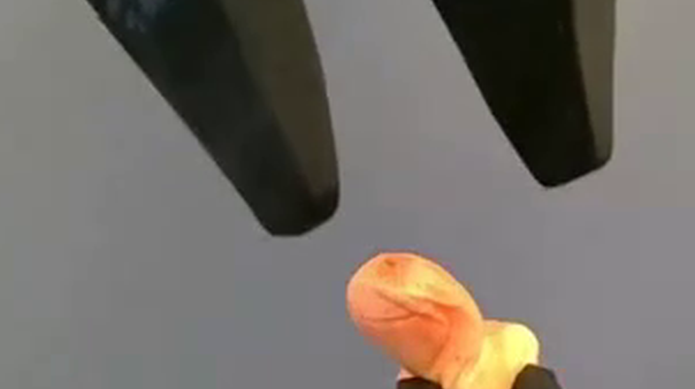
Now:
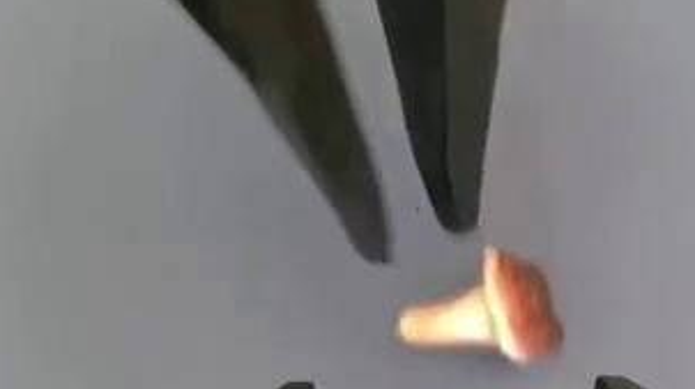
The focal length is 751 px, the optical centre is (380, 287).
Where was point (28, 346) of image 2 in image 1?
out of view
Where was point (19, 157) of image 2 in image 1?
[175, 254]
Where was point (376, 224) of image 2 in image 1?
moved
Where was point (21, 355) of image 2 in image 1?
out of view
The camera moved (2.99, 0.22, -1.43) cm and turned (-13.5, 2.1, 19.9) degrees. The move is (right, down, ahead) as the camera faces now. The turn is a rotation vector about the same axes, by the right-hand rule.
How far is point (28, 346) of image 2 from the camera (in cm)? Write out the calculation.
In image 1: out of view, so can't triangulate
Depth ≈ 18.2 cm
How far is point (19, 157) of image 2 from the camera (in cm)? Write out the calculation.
In image 1: (175, 254)
Lens distortion: small
Corrected for the turn = (175, 254) rotated by (13.5, -2.1, -19.9) degrees = (109, 155)
Parallax in x = 109 - 19 = 90 px
Pixels from centre = 109 - 380 = -271 px
Depth = (focal length · move right - pixels from centre · move ahead) / parallax = (751 · 2.99 - (-271) · (-1.43)) / 90 = (2245.49 - 387.53) / 90 = 1857.96 / 90 = 20.6 cm
